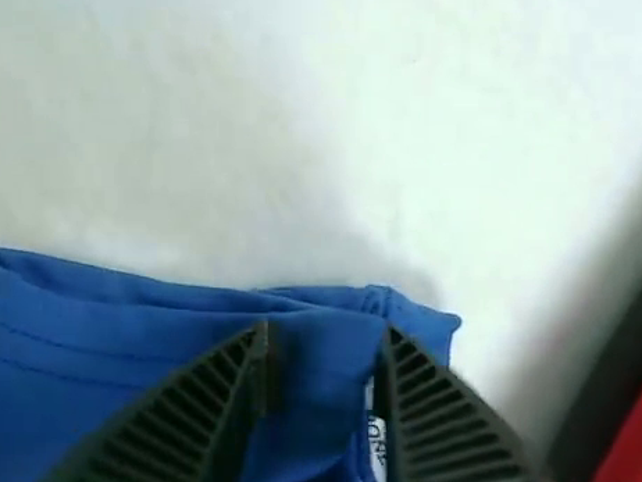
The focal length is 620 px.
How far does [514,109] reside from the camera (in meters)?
0.139

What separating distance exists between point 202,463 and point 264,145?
2.84 inches

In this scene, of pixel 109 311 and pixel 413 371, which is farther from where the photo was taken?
pixel 109 311

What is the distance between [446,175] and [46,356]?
0.314 ft

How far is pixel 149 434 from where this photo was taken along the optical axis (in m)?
0.095

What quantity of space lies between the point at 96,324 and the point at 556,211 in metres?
0.105

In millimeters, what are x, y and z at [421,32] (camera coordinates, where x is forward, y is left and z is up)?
(136, -22, 45)

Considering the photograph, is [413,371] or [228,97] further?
[228,97]

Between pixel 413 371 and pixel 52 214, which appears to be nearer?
pixel 413 371

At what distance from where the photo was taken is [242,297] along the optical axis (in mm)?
138

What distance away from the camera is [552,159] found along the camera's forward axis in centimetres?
14.1

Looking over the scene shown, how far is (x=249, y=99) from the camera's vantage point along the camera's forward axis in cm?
13.7

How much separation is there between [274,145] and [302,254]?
2.6 centimetres

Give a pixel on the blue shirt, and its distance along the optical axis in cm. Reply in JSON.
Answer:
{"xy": [66, 366], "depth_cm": 13.4}

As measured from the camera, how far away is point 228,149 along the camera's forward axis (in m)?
0.139

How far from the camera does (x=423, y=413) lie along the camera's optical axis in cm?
10.1

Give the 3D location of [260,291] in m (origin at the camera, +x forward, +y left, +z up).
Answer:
(0.142, 0.014, -0.011)

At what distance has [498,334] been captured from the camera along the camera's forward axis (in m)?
0.148
